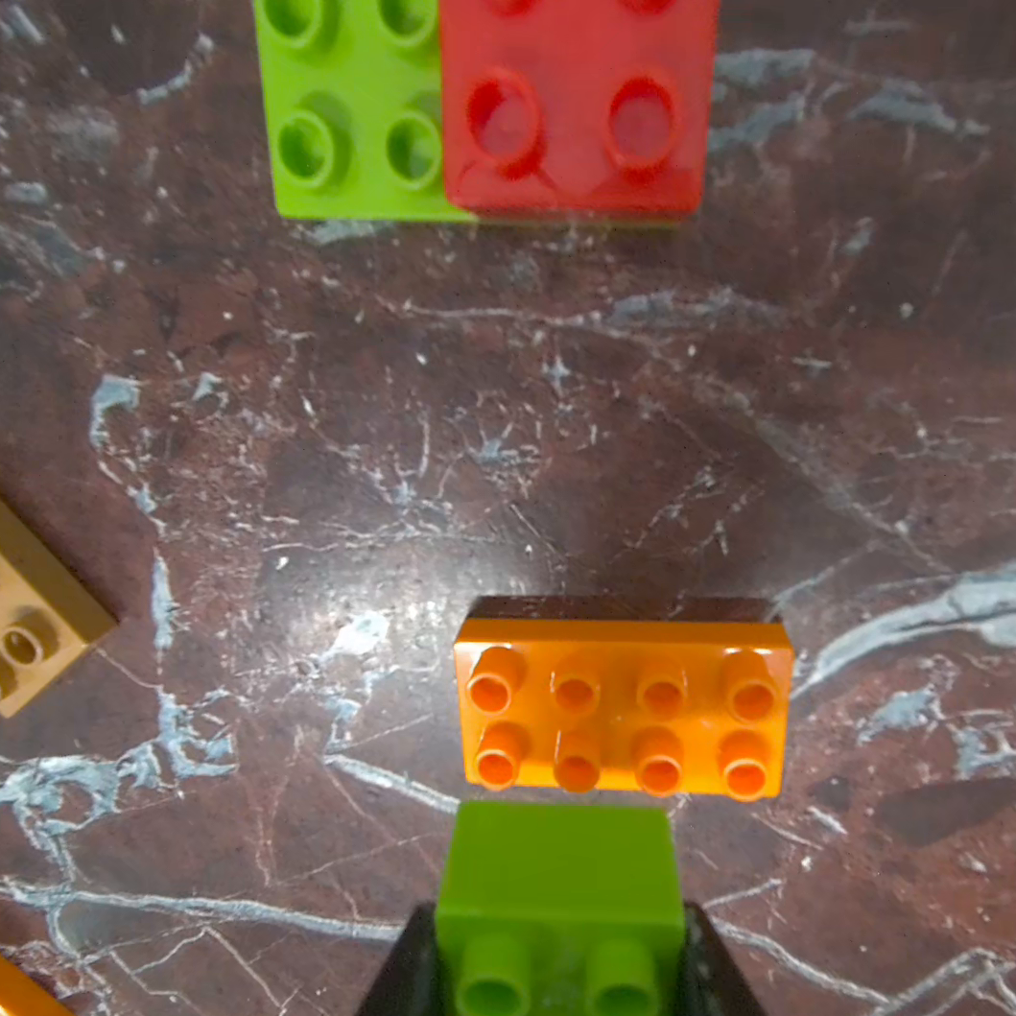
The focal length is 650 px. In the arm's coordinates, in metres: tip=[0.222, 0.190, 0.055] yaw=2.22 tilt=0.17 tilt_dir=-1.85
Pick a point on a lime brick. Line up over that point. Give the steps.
Lime brick: pixel (559, 877)
Where the gripper would land: (558, 934)
Offset right in the picture: about 0.000 m
Offset up in the picture: about 0.012 m
Picture right, in the arm's axes = (cos(yaw), sin(yaw)) = (cos(2.22), sin(2.22)) = (-0.605, 0.797)
Picture up, in the arm's axes = (-sin(yaw), cos(yaw)) = (-0.797, -0.605)
Move = offset right * picture right + offset up * picture up = 0.000 * (-0.605, 0.797) + 0.012 * (-0.797, -0.605) = (-0.010, -0.007) m
Goal = tip + move = (0.222, 0.190) + (-0.010, -0.007) = (0.212, 0.183) m
Length of the move = sqrt((-0.010)^2 + (-0.007)^2) = 0.012 m
Already lined up (within 0.02 m)? 0.012 < 0.02, so yes
